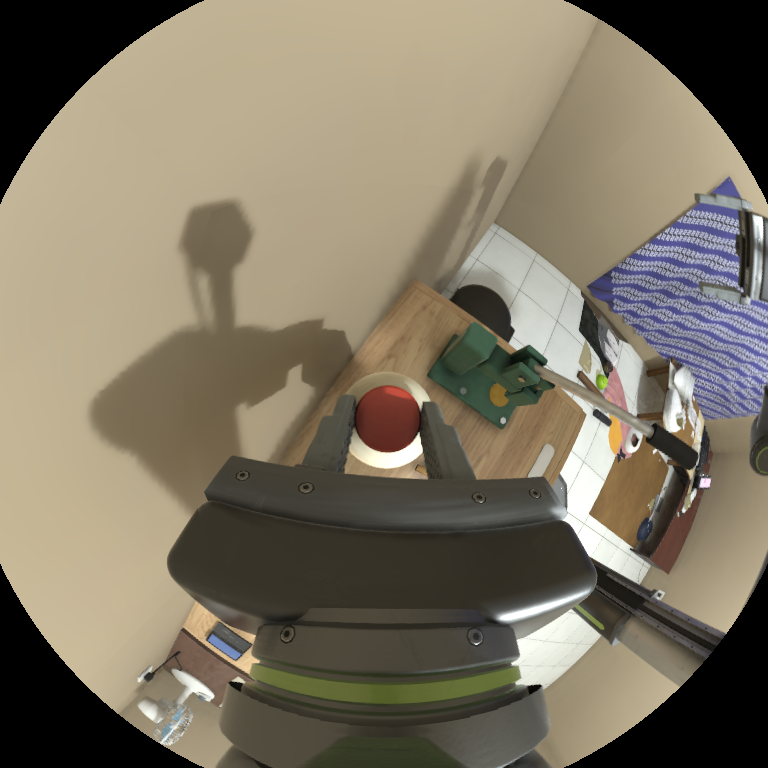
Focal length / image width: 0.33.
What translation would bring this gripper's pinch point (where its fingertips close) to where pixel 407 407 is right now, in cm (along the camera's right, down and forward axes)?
(1.2, -0.4, -1.1)

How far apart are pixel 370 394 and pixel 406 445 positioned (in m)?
0.038

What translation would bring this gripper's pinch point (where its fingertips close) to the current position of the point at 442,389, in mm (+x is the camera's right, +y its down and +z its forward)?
(104, -8, 297)

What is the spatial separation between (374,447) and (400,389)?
0.038m

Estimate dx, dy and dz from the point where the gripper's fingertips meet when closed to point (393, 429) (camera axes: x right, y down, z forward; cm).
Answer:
(0.3, 0.9, -1.3)

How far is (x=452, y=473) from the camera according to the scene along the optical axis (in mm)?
95

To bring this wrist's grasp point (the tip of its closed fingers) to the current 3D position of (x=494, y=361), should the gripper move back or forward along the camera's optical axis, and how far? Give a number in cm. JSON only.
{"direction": "forward", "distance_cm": 16.7}

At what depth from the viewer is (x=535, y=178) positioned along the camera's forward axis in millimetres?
867

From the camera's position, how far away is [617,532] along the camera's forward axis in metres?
1.061

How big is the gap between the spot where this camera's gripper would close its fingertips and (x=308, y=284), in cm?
11.8

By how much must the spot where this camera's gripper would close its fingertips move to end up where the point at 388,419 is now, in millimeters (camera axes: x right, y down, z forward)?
(0, 3, -12)

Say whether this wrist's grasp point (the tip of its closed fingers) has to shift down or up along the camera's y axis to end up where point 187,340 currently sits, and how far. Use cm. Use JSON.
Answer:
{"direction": "up", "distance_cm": 4.1}

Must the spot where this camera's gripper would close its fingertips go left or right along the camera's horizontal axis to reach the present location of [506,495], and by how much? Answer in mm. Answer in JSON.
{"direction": "right", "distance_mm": 35}

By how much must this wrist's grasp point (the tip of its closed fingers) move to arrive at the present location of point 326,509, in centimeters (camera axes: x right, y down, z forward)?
(-1.8, 1.5, -10.3)

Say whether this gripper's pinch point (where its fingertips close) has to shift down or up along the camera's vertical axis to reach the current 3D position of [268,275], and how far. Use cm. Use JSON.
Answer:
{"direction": "up", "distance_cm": 8.6}

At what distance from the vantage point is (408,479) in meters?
0.074

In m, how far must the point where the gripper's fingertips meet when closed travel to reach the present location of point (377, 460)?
0.042

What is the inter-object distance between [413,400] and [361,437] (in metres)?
0.038

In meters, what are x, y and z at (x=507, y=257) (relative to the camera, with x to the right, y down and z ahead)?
(0.756, -0.774, 1.307)

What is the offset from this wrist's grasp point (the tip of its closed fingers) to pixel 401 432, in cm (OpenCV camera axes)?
(0.8, 1.1, -1.3)
